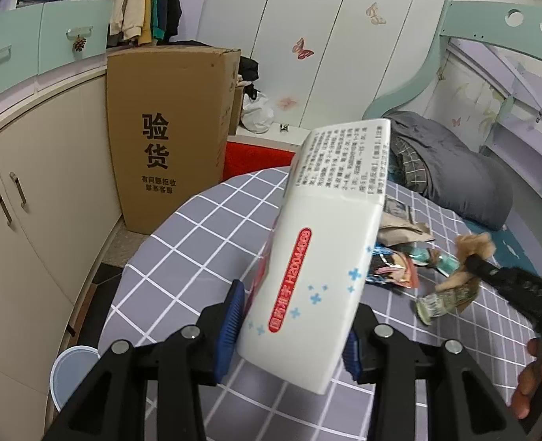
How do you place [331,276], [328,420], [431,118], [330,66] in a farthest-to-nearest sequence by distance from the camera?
1. [431,118]
2. [330,66]
3. [328,420]
4. [331,276]

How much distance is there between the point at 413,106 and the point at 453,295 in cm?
160.8

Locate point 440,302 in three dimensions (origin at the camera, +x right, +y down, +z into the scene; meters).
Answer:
(0.168, 0.082, 0.189)

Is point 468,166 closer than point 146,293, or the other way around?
point 146,293

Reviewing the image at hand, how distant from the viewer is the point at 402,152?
1057 mm

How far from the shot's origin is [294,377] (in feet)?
0.227

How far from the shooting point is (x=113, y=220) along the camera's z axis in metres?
0.970

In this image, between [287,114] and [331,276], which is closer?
[331,276]

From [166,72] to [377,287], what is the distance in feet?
2.638

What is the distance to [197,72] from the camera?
0.630 metres

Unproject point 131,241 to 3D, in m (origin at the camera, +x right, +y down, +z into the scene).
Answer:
(-0.680, 0.098, 1.040)

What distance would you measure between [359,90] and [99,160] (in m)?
1.453

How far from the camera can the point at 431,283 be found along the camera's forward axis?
237mm

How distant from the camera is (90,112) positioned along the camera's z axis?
0.608 meters

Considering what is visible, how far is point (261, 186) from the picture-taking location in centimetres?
30.8

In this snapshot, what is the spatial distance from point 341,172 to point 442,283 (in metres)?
0.192

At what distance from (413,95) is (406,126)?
0.331 m

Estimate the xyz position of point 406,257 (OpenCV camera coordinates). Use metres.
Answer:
(0.149, 0.040, 0.237)

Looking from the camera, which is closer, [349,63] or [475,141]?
[349,63]

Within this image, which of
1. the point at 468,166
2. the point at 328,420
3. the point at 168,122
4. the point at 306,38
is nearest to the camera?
the point at 328,420

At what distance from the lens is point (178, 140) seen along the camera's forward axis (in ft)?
2.591

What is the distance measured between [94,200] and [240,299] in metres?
0.980

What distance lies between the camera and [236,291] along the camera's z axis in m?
0.101
